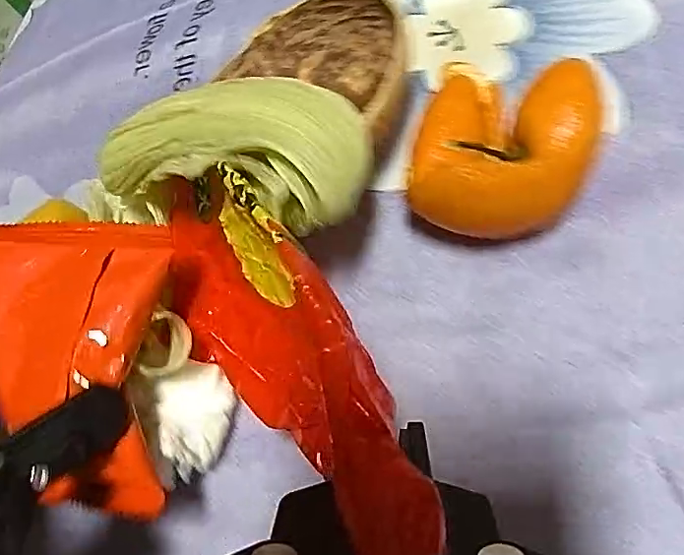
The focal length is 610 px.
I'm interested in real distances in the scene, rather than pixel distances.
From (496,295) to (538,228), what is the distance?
0.092 ft

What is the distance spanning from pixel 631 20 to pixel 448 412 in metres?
0.177

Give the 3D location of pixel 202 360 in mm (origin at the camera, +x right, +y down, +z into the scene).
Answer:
(-50, 29, 209)

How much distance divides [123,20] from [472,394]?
1.044ft

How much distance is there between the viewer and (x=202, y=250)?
7.34 inches

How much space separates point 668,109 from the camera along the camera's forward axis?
19.7cm

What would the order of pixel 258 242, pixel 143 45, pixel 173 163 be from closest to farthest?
pixel 258 242, pixel 173 163, pixel 143 45

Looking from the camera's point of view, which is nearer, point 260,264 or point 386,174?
point 260,264

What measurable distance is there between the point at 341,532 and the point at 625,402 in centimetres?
11.9

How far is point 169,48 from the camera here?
313mm

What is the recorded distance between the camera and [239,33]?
0.966 ft

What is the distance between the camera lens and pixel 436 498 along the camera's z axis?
0.295ft

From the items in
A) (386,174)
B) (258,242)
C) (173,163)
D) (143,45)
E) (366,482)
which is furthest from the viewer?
(143,45)

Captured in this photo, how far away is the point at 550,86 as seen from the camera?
193 mm

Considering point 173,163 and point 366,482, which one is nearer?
point 366,482

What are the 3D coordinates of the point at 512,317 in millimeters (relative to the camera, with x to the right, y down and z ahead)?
(56, 13, 192)

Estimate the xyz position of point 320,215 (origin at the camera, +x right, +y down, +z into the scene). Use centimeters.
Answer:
(-0.6, -1.8, 16.9)

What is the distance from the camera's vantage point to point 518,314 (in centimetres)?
19.2

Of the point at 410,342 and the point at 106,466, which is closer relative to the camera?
the point at 106,466

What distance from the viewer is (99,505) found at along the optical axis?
6.77 inches

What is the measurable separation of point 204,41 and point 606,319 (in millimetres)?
246

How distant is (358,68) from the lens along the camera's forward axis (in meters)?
0.215

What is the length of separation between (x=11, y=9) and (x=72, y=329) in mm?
1036
